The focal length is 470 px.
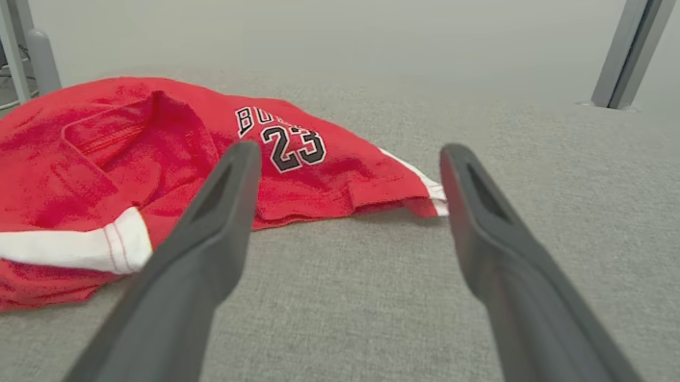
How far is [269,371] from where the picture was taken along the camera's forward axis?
216mm

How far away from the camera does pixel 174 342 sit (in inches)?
2.71

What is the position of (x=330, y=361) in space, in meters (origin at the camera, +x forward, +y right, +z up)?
(0.220, -0.004, -0.075)

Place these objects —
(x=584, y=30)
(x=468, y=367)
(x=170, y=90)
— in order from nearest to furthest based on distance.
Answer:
1. (x=468, y=367)
2. (x=170, y=90)
3. (x=584, y=30)

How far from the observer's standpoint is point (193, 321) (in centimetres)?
7.4

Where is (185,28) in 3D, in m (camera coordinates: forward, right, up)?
(0.788, -0.265, 0.278)

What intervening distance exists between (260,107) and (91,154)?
0.107 meters

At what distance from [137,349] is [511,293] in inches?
2.06

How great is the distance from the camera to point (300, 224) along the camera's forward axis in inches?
11.11

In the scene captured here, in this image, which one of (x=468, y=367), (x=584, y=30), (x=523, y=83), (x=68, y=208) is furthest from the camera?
(x=523, y=83)

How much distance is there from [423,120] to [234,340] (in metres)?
0.237

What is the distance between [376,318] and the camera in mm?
235

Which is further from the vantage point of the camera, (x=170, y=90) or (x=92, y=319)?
(x=170, y=90)

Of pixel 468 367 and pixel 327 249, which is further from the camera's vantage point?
pixel 327 249

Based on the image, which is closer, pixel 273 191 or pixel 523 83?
pixel 273 191

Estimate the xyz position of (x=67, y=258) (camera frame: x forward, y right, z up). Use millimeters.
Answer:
(224, -123, -30)

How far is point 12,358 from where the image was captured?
218 millimetres

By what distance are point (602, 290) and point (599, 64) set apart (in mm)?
567

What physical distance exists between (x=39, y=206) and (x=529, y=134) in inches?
13.39

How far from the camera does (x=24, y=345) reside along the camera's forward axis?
0.222 metres

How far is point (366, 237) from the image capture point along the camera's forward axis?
0.904 feet

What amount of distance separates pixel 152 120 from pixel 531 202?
24.3 cm

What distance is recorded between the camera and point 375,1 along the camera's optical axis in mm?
696
